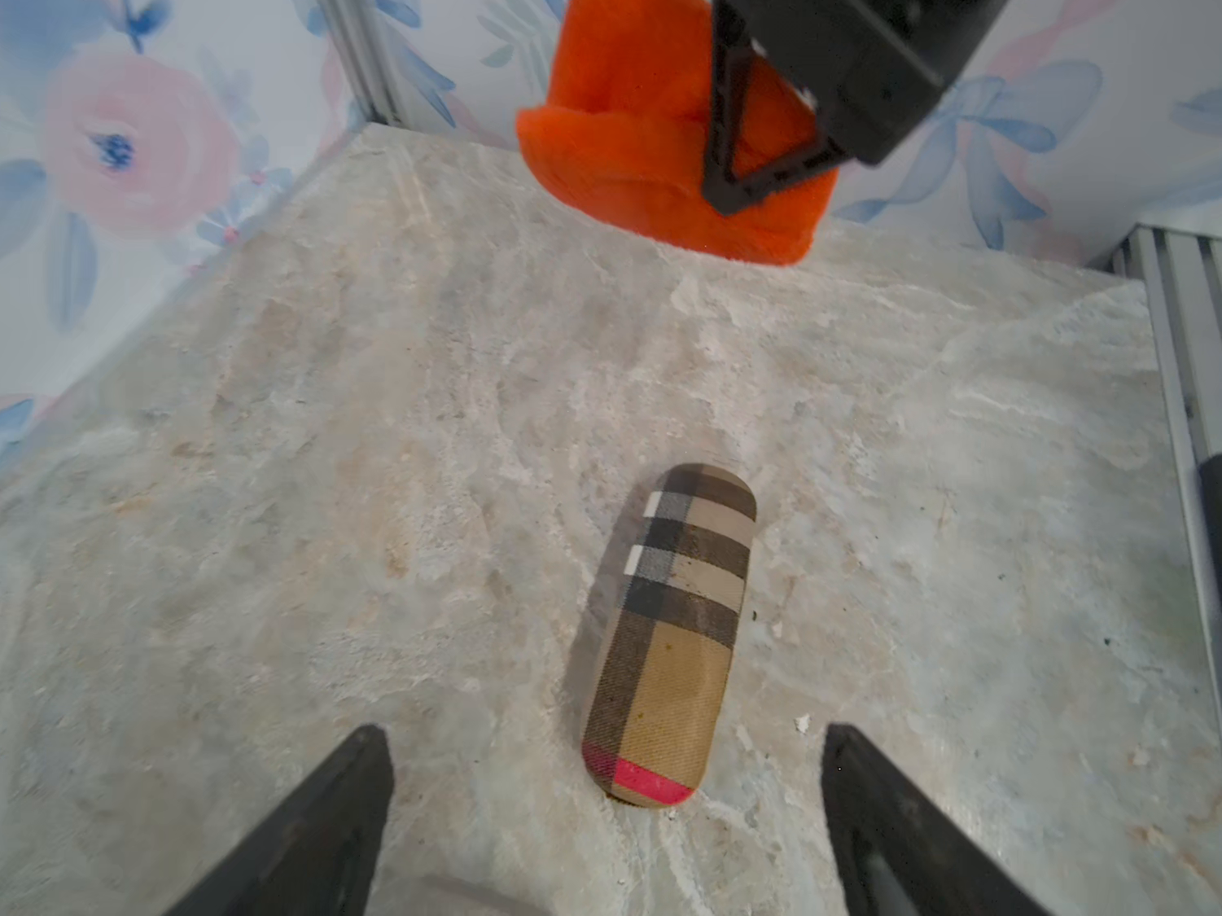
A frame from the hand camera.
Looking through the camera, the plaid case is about 26.1 cm away.
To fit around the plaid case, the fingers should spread 5.6 cm.
